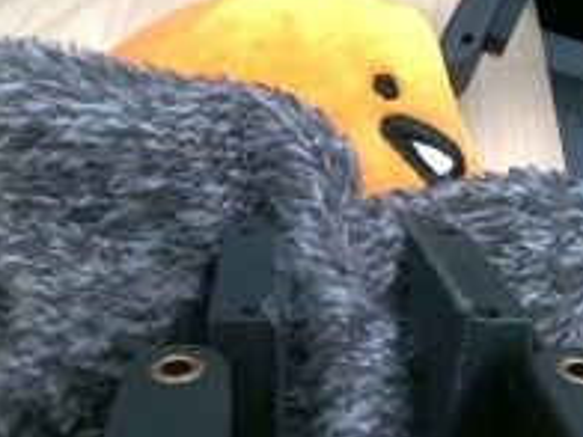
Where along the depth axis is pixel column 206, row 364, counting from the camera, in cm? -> 6.9 cm.
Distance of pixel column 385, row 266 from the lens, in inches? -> 3.8 in.
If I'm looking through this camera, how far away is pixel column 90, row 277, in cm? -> 8.4 cm.
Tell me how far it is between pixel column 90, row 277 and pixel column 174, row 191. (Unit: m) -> 0.016 m.
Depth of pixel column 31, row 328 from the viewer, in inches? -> 3.2 in.
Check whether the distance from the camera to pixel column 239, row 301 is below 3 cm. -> No.
